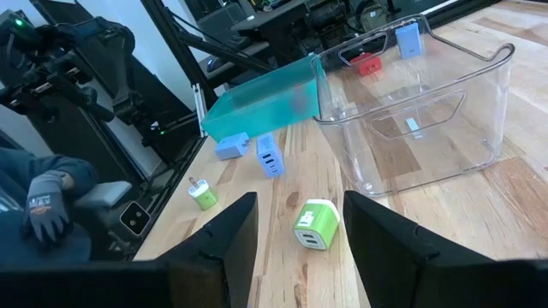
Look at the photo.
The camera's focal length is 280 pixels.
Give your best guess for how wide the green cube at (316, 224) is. 40 millimetres
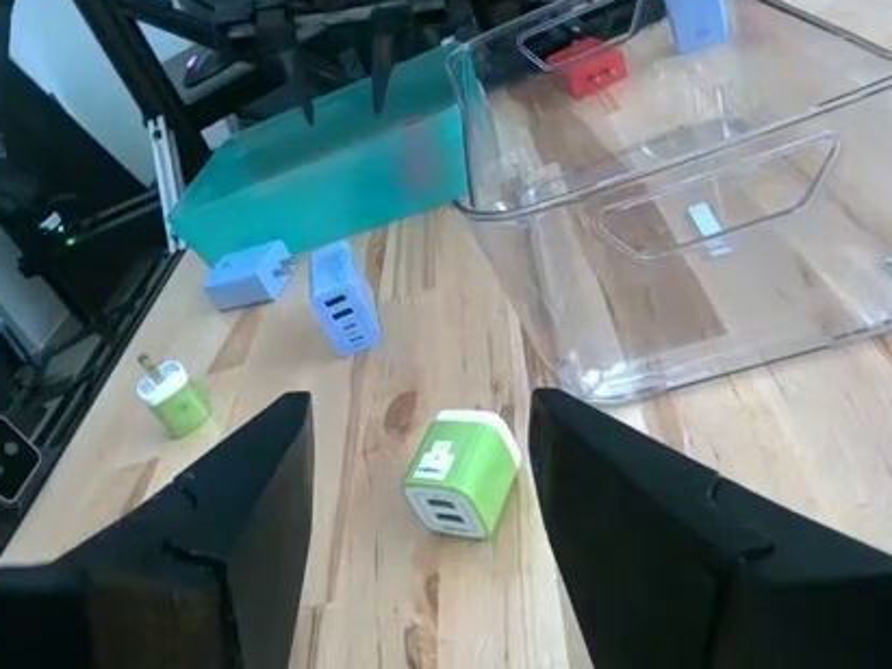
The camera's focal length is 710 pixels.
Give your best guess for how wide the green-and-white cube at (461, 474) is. 40 millimetres
